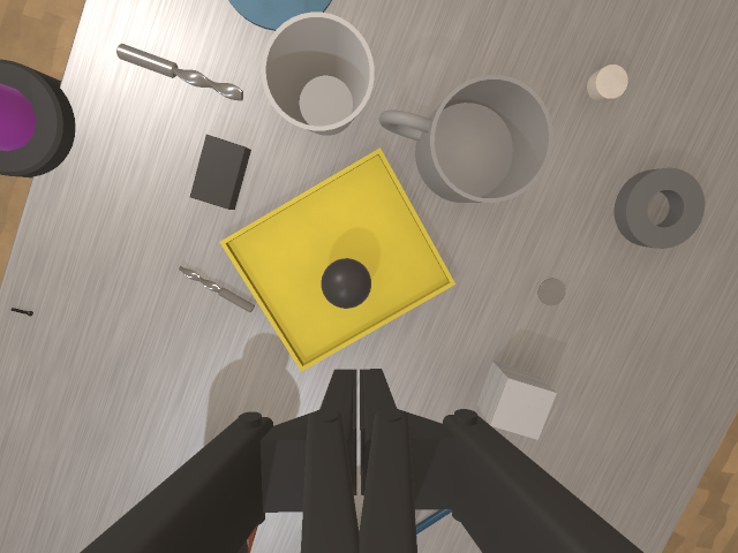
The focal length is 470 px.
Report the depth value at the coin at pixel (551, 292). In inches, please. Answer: 16.9in
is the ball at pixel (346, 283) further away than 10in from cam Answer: Yes
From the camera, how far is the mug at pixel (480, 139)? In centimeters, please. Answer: 40.4cm
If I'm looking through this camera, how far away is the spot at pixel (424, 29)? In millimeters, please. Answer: 393mm
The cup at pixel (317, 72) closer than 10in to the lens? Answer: No
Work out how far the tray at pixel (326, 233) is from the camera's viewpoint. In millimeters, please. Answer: 413mm
